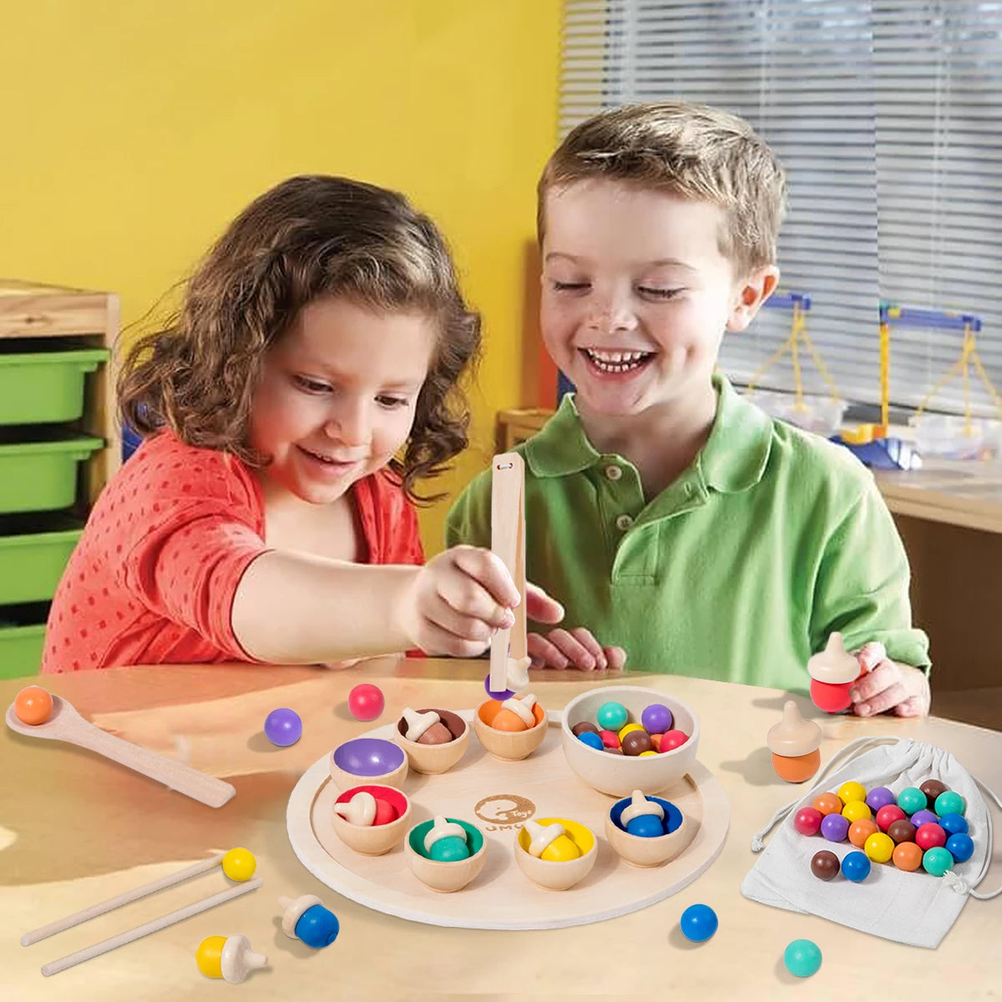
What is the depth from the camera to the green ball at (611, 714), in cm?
99.0
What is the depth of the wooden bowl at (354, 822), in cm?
82.5
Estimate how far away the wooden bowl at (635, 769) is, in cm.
89.9
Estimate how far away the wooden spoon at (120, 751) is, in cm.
96.2
